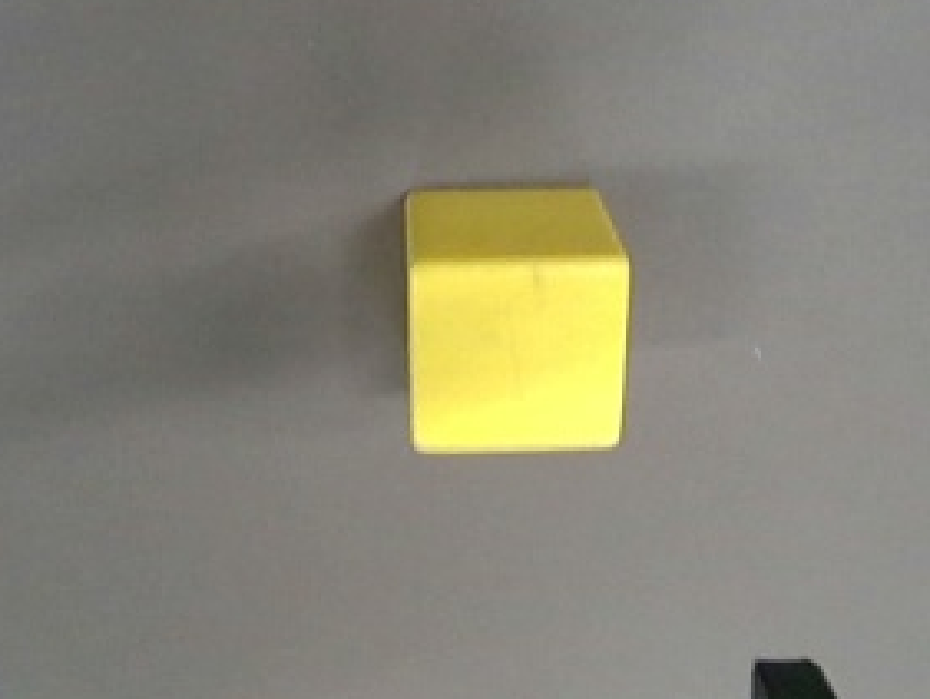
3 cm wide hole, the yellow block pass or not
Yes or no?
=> no
